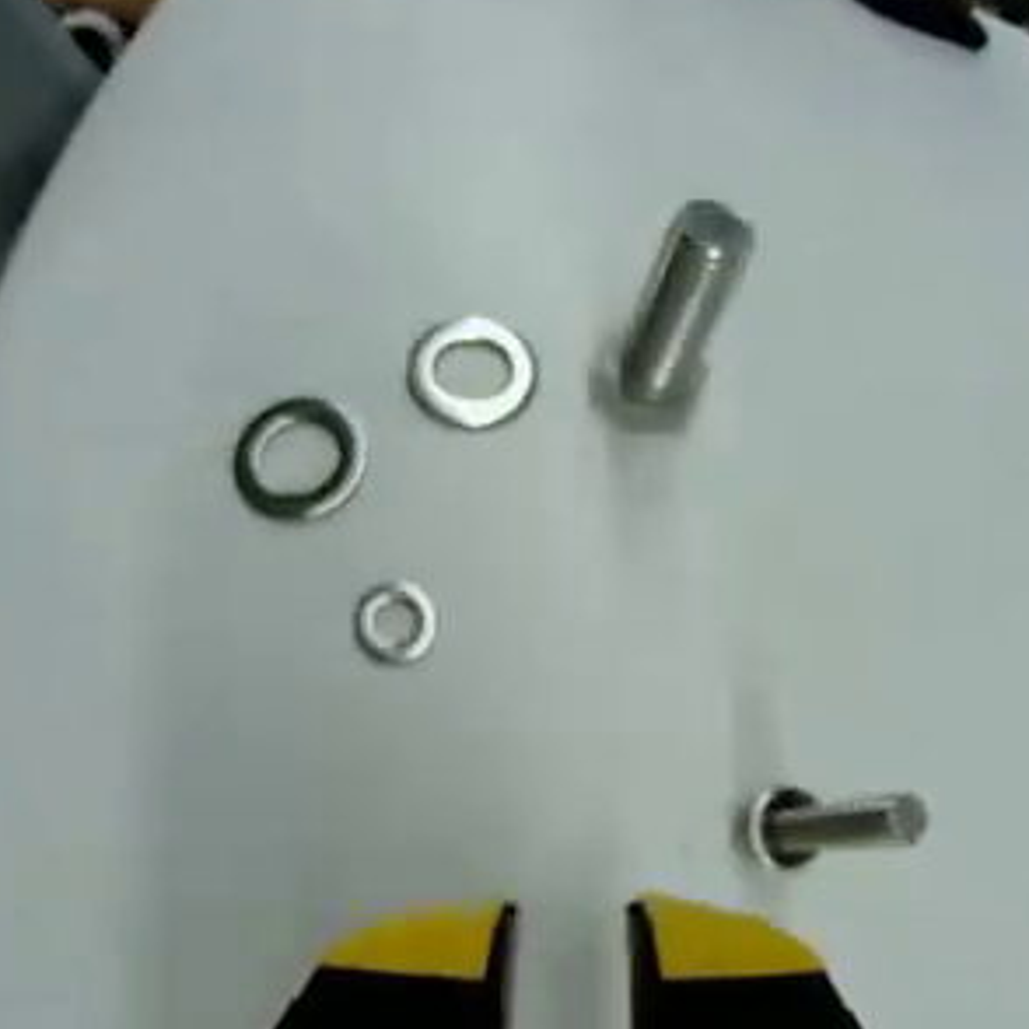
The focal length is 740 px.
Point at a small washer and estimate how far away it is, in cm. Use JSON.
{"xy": [467, 334], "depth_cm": 20.1}
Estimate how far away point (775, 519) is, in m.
0.195
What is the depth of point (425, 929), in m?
0.091
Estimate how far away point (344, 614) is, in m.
0.170
